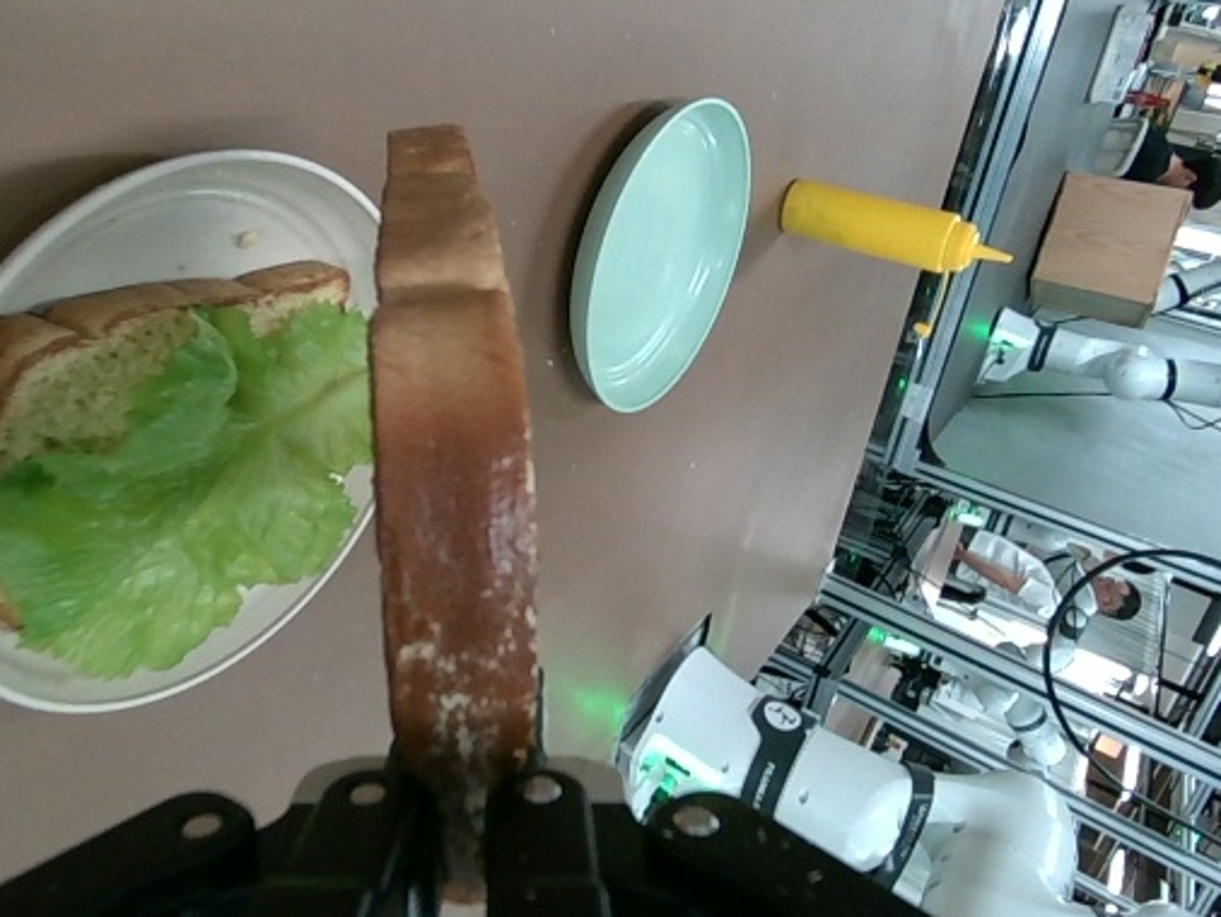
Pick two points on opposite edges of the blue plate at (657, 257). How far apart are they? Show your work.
Physical size ≈ 19.8 cm
Edge pixels: (608, 404), (709, 100)
Size in the image = √((709 − 608)² + (404 − 100)²) = 320 px
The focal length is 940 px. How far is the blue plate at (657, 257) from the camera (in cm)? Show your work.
Depth = focal length × physical size ÷ size in the image = 940 × 19.8 ÷ 320 = 58.2 cm
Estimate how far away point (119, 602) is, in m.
0.30
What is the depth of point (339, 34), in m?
0.34
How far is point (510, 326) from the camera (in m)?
0.12
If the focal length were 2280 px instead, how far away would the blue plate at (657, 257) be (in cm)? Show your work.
Depth = focal length × physical size ÷ size in the image = 2280 × 19.8 ÷ 320 = 141.1 cm
